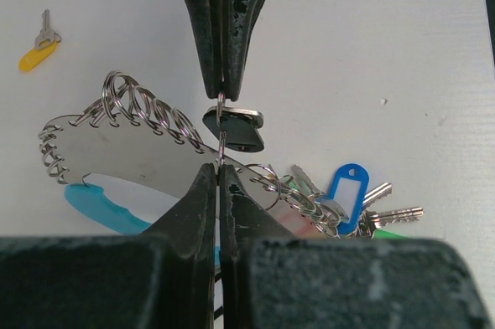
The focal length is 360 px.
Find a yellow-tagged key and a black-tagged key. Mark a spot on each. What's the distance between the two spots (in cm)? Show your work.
Yellow-tagged key: at (36, 54), depth ≈ 36.9 cm
Black-tagged key: at (242, 121), depth ≈ 14.5 cm
Difference across the image ≈ 21.3 cm
Depth difference = 36.9 - 14.5 = 22.4 cm
Distance = √(difference across the image² + depth difference²) = √(21.3² + 22.4²) = 30.9 cm
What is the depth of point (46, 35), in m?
0.372
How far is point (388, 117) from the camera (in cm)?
25.1
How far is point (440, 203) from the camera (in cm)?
22.5
